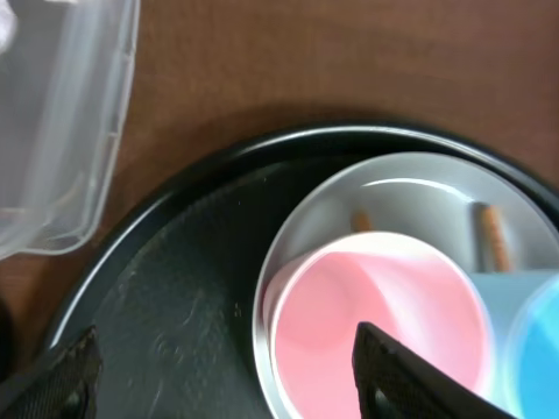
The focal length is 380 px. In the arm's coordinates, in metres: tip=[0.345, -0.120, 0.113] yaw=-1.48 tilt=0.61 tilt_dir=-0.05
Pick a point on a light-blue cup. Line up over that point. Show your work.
Light-blue cup: pixel (544, 303)
Going straight down, the gripper lands at: (207, 300)
Gap right in the image ≈ 0.125 m
Gap up in the image ≈ 0.006 m
Image right, in the arm's axes = (cos(yaw), sin(yaw)) = (cos(-1.48), sin(-1.48)) = (0.091, -0.996)
Image up, in the arm's axes = (-sin(yaw), cos(yaw)) = (0.996, 0.091)
Move = gap right × image right + gap up × image up = 0.125 × (0.091, -0.996) + 0.006 × (0.996, 0.091) = (0.017, -0.124) m
Goal = tip + move = (0.345, -0.120) + (0.017, -0.124) = (0.362, -0.244) m
Length of the move = √(0.017² + (-0.124)²) = 0.125 m
Lined up before moving (within 0.02 m)? 0.125 ≥ 0.02, so no
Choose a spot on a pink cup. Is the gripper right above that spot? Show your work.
Pink cup: pixel (311, 307)
Going straight down, the gripper lands at: (207, 300)
Gap right in the image ≈ 0.057 m
Gap up in the image ≈ -0.003 m
Image right, in the arm's axes = (cos(yaw), sin(yaw)) = (cos(-1.48), sin(-1.48)) = (0.091, -0.996)
Image up, in the arm's axes = (-sin(yaw), cos(yaw)) = (0.996, 0.091)
Move = gap right × image right + gap up × image up = 0.057 × (0.091, -0.996) + (-0.003) × (0.996, 0.091) = (0.002, -0.057) m
Goal = tip + move = (0.345, -0.120) + (0.002, -0.057) = (0.347, -0.177) m
Length of the move = √(0.002² + (-0.057)²) = 0.057 m
Lined up (within 0.02 m)? 0.057 ≥ 0.02, so no
